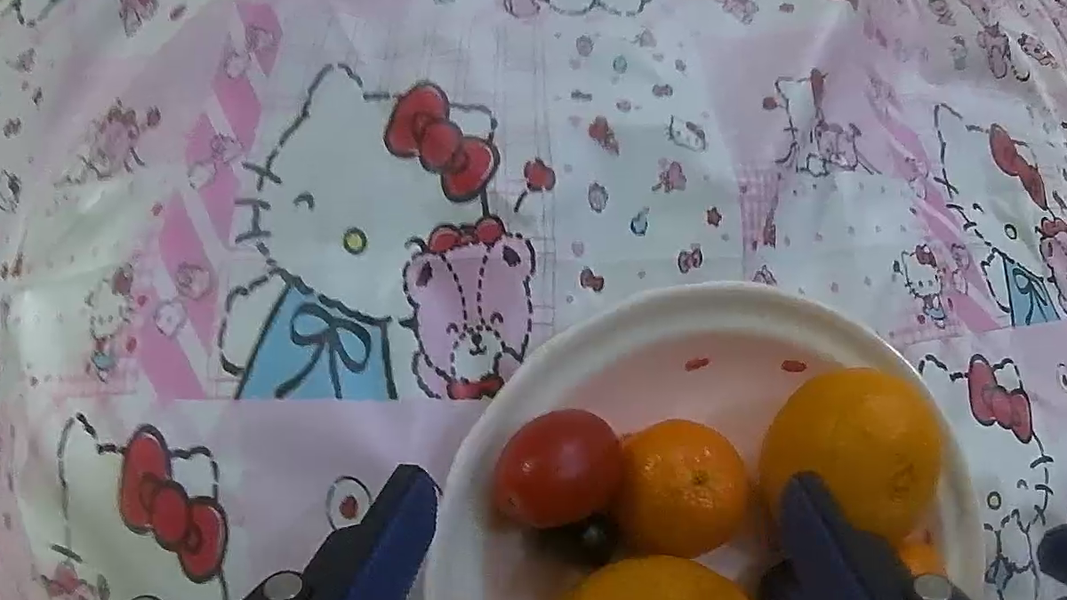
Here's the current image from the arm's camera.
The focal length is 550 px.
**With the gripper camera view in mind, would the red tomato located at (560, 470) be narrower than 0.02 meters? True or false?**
False

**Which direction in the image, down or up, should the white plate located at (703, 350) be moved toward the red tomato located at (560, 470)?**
Down

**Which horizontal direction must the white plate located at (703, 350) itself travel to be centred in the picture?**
Left

